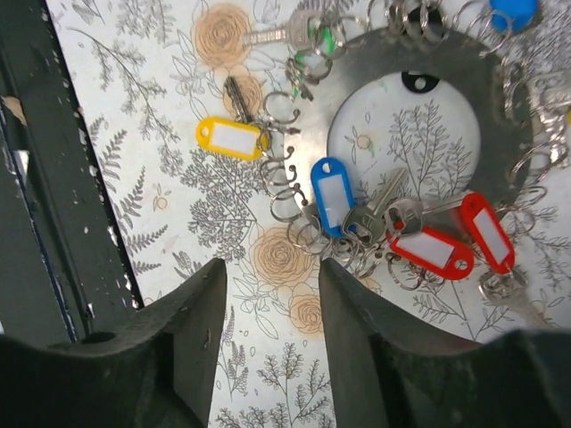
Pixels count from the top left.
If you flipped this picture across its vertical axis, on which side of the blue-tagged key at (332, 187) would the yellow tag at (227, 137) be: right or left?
right

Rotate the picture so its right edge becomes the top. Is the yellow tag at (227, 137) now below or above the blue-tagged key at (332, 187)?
below

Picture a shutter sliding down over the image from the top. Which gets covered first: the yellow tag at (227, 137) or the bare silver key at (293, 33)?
the bare silver key

